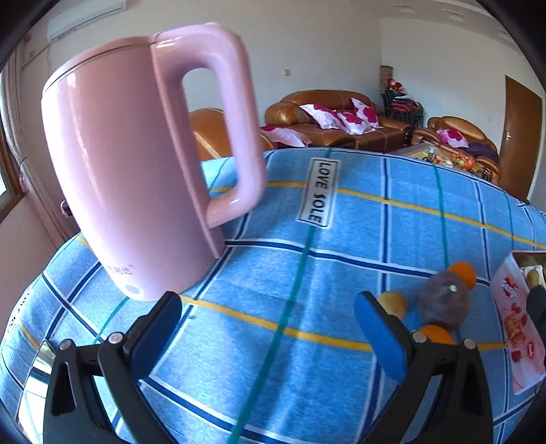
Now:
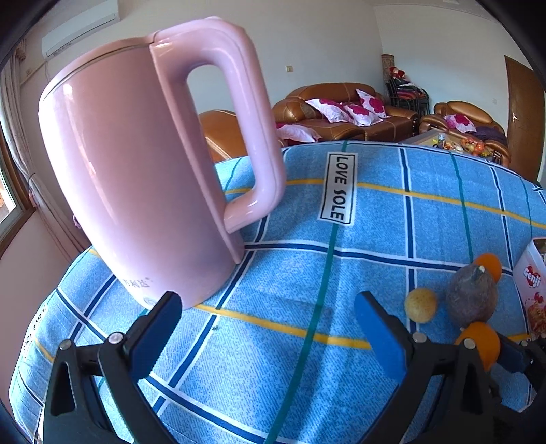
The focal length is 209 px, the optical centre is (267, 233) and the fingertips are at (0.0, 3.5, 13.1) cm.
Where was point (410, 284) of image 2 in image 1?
[382, 287]
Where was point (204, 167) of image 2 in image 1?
[191, 164]
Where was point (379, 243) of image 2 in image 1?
[354, 246]
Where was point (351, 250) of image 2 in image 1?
[326, 251]
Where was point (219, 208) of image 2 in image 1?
[203, 204]
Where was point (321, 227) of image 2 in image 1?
[298, 228]
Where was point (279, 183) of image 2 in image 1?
[260, 183]
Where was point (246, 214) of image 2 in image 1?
[227, 211]
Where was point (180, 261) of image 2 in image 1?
[162, 252]
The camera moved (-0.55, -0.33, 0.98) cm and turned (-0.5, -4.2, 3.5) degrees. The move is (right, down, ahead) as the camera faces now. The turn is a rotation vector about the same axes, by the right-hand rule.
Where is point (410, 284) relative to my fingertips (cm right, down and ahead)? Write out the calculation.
Match in image 1: (382, 287)
Lens distortion: too large to triangulate
Estimated depth ≈ 13.9 cm
Right of the camera ≈ 11.8 cm
Down from the camera ≈ 4.2 cm
Offset = (right, down, depth) - fingertips = (11.8, 4.2, 13.9) - (0.0, 3.5, 13.1) = (11.8, 0.7, 0.8) cm
Between the fingers? no
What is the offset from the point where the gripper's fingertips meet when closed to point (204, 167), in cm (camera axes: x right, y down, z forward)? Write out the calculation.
Match in image 1: (191, 164)
Lens distortion: small
Without the rotation = (191, 164) rotated by (0.5, 4.2, -3.5) degrees = (204, 168)
Shift in y = 168 - 167 = 1 px, too small to triangulate
Estimated depth ≈ 14.2 cm
Right of the camera ≈ -4.5 cm
Down from the camera ≈ -4.8 cm
Offset = (right, down, depth) - fingertips = (-4.5, -4.8, 14.2) - (0.0, 3.5, 13.1) = (-4.5, -8.3, 1.1) cm
Between the fingers? no
